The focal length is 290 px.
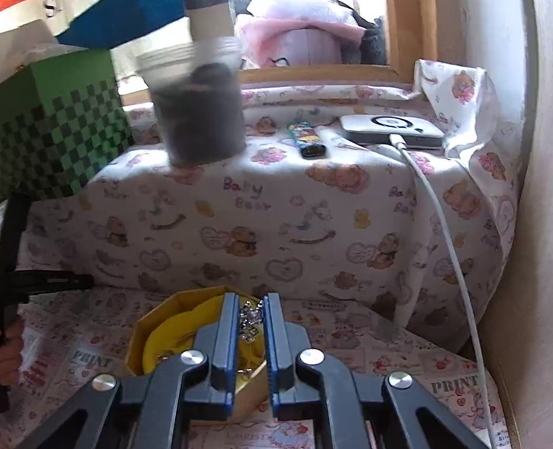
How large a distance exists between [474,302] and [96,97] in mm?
467

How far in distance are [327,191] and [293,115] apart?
12.0 cm

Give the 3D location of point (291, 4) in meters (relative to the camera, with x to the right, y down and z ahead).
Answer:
(0.027, -0.295, 0.305)

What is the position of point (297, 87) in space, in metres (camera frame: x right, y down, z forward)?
(0.026, -0.150, 0.293)

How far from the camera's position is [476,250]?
244mm

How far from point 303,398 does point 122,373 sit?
227 millimetres

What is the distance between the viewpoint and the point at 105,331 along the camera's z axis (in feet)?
0.842

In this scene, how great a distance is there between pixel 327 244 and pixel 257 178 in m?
0.083

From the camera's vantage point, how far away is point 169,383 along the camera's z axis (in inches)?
2.56

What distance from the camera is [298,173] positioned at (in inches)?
8.54

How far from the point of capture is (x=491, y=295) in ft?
0.743

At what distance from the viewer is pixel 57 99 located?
184 millimetres

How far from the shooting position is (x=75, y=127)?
21.3 cm

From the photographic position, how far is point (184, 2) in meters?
0.167

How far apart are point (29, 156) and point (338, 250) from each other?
30.3 centimetres

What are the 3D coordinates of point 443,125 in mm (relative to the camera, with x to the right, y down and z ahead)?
(177, -103, 254)

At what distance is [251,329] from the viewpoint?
11.9 cm

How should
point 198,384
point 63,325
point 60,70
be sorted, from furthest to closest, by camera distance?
point 63,325, point 60,70, point 198,384

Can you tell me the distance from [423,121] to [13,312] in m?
0.436

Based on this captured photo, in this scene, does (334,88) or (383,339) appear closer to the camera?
(383,339)

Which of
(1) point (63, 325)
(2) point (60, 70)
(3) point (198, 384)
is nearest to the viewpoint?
(3) point (198, 384)

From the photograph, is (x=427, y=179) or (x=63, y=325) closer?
(x=427, y=179)

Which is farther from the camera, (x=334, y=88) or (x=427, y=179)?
(x=334, y=88)
